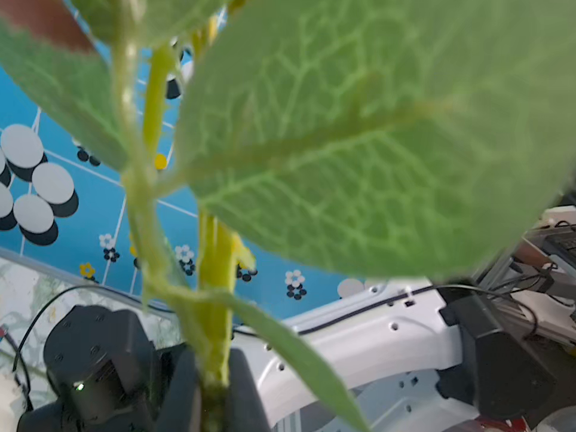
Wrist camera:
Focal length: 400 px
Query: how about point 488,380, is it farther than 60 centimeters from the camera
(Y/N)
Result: N.
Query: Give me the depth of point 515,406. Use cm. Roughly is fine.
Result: 38 centimeters.
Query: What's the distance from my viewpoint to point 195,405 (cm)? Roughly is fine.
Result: 8 centimeters.
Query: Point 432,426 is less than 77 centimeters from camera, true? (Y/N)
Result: Y.
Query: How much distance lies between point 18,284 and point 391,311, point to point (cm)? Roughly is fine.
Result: 60 centimeters.
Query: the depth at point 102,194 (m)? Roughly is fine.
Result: 0.68 meters.
